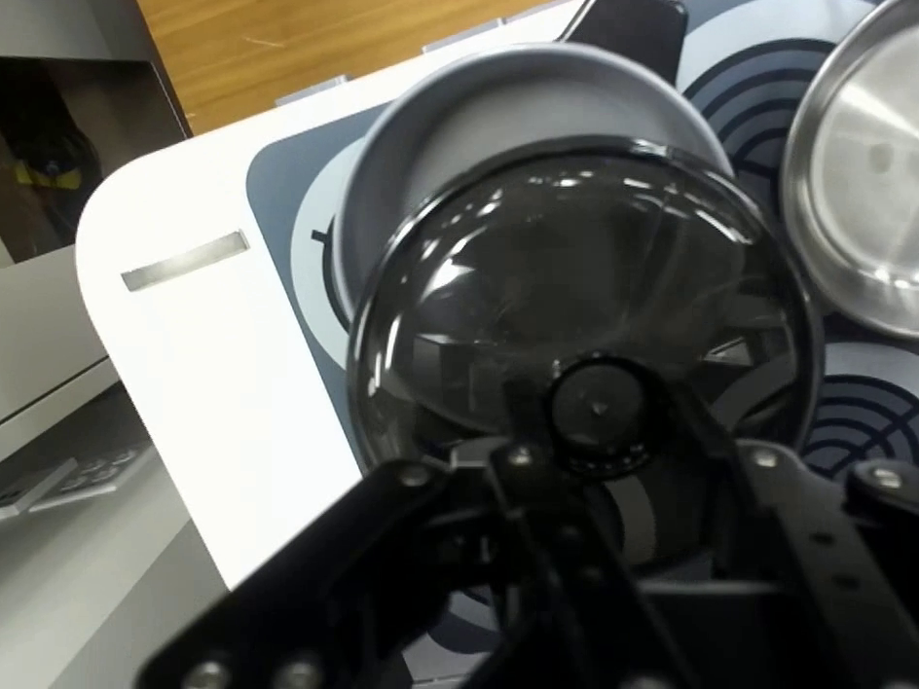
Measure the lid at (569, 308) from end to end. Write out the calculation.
Actual size ~ 10.8 cm
Opposite edges: (360, 308), (809, 308)
Size in the image = 809 - 360 = 449 px
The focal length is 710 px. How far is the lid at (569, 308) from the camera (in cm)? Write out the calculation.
Depth = focal length * actual size / size in the image = 710 * 10.8 / 449 = 17.1 cm
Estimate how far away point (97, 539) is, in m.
0.682
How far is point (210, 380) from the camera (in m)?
0.313
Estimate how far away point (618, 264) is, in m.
0.167
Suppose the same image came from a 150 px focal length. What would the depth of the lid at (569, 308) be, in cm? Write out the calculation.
Depth = focal length * actual size / size in the image = 150 * 10.8 / 449 = 3.6 cm
